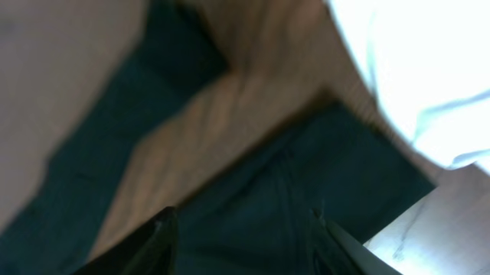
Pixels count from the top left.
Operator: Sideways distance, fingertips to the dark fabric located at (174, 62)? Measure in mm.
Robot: 65 millimetres left
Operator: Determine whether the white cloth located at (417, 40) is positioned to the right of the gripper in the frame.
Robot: yes
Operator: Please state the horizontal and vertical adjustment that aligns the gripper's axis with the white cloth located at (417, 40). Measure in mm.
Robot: 125 millimetres right; 60 millimetres up
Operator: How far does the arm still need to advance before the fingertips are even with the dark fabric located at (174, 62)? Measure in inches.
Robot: 6.5 inches
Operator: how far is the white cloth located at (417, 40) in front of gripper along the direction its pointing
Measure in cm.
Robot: 11.8 centimetres
